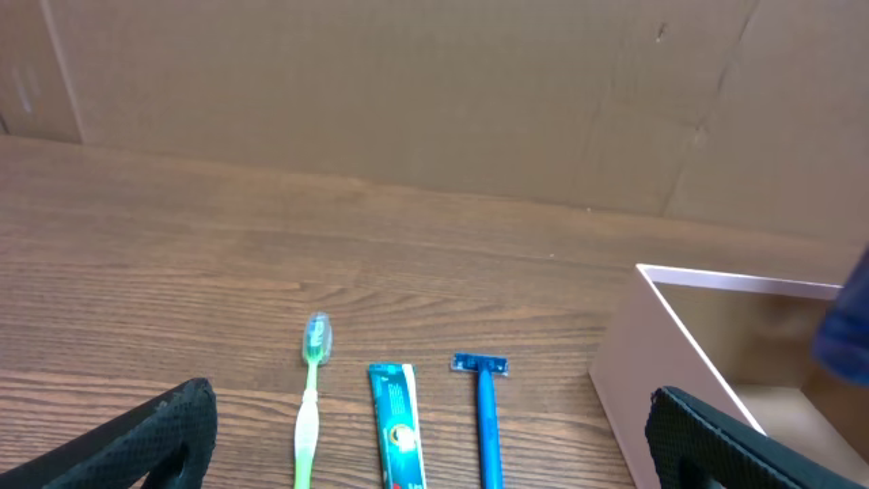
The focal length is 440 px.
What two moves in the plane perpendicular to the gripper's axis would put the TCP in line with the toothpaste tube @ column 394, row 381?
1.1 inches to the left, 5.6 inches down
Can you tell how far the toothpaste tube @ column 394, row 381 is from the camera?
11.8 inches
